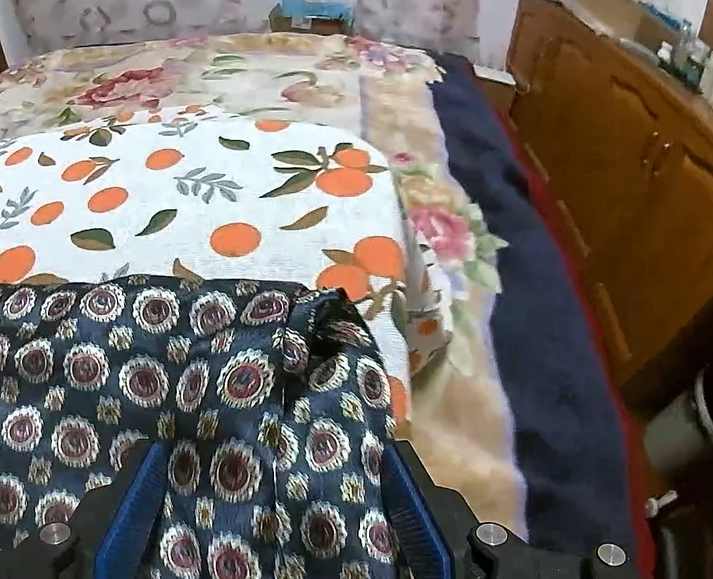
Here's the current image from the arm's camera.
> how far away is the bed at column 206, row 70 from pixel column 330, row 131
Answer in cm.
My estimate is 88.4cm.
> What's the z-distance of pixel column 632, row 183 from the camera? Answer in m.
Pixel column 632, row 183 sits about 1.072m away.
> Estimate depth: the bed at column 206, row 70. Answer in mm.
Roughly 953mm from the viewpoint.
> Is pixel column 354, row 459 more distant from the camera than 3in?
Yep
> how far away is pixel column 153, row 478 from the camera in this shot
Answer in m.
0.091m, roughly.
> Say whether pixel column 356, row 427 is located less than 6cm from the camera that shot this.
Nope
